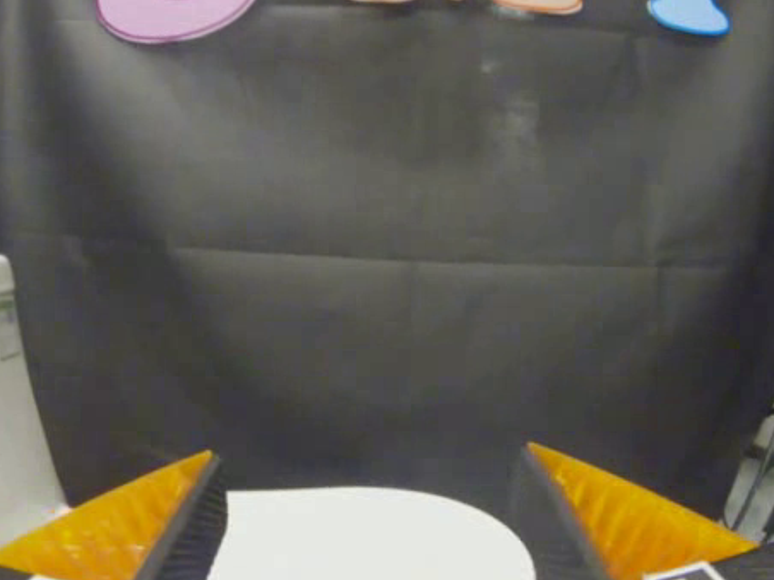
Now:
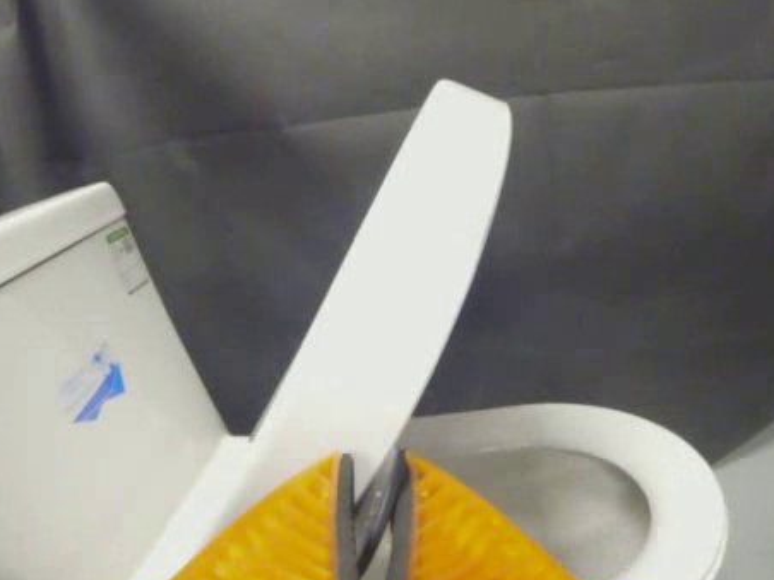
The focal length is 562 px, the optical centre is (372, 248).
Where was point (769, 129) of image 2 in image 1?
[621, 304]
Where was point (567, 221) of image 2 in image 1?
[411, 372]
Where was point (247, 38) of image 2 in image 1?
[161, 155]
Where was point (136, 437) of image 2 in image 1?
out of view
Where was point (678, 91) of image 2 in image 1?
[537, 264]
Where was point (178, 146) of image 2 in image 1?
[74, 239]
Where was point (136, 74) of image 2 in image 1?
[55, 163]
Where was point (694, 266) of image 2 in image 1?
[529, 425]
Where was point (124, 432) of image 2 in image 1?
out of view
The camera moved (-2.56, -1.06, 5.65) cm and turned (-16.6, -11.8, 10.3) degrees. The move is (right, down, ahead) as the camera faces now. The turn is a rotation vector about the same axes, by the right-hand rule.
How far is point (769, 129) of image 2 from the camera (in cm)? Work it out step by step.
In image 1: (621, 304)
Lens distortion: too large to triangulate
Depth by eye ≈ 58.4 cm
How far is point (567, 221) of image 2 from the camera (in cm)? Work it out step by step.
In image 1: (411, 372)
Lens distortion: too large to triangulate
Depth by eye ≈ 67.6 cm
